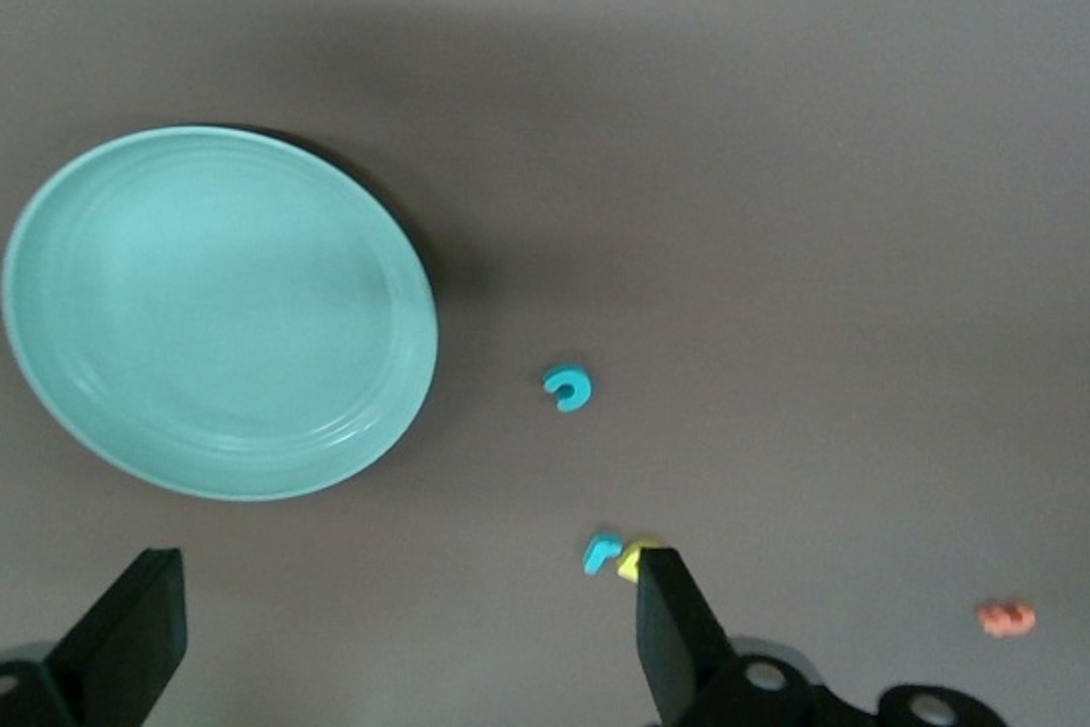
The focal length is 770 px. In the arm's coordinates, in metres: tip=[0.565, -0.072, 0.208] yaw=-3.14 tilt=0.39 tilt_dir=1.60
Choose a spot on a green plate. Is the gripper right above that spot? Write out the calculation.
Green plate: pixel (218, 310)
Where the gripper would land: (432, 195)
Offset right in the image: about -0.107 m
Offset up in the image: about -0.055 m
Image right, in the arm's axes = (cos(yaw), sin(yaw)) = (cos(-3.14), sin(-3.14)) = (-1.000, -0.002)
Image up, in the arm's axes = (-sin(yaw), cos(yaw)) = (0.002, -1.000)
Move = offset right * image right + offset up * image up = -0.107 * (-1.000, -0.002) + (-0.055) * (0.002, -1.000) = (0.107, 0.055) m
Target = tip + move = (0.565, -0.072) + (0.107, 0.055) = (0.672, -0.017) m
Length of the move = sqrt(0.107^2 + 0.055^2) = 0.120 m
Lined up (within 0.02 m)? 0.120 >= 0.02, so no
